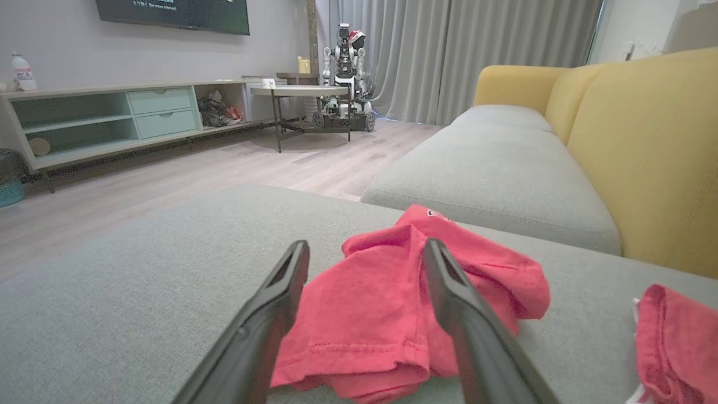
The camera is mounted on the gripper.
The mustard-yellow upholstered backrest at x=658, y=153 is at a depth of 51.9 cm.
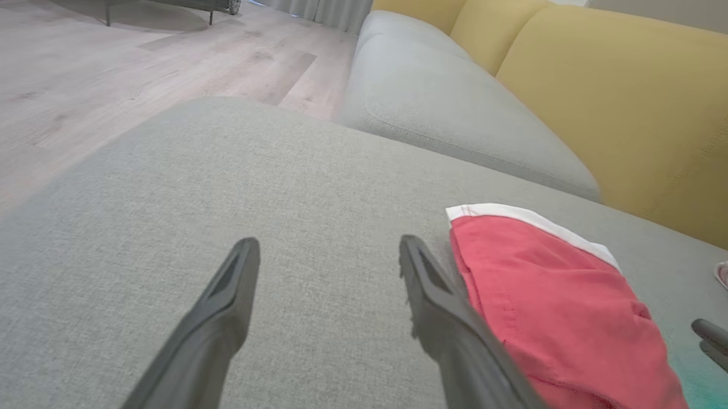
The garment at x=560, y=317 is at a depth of 22.9 cm.
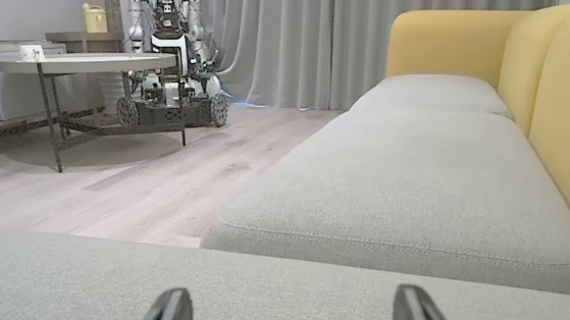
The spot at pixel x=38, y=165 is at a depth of 238.7 cm.
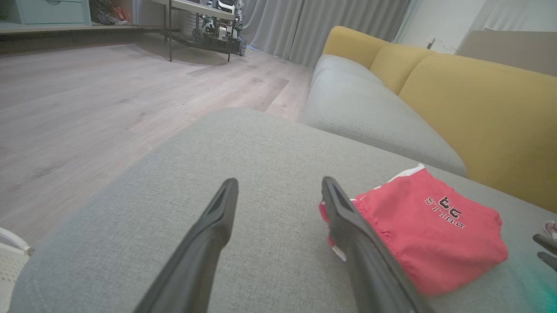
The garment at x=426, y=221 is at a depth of 24.8 cm.
